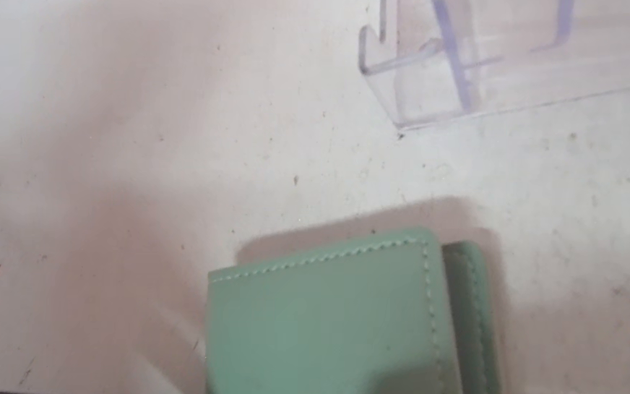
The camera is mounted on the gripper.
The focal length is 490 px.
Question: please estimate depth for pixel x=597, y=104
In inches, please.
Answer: Close to 4.1 inches.

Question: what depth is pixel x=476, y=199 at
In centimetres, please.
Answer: Roughly 11.6 centimetres.

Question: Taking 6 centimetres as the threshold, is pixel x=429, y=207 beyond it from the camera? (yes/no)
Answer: Yes

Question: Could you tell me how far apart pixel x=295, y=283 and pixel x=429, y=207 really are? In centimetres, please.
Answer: Looks like 3.8 centimetres.

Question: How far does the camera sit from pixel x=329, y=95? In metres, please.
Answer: 0.149 metres or so.

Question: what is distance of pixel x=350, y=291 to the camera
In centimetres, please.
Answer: The camera is 11.1 centimetres from pixel x=350, y=291.

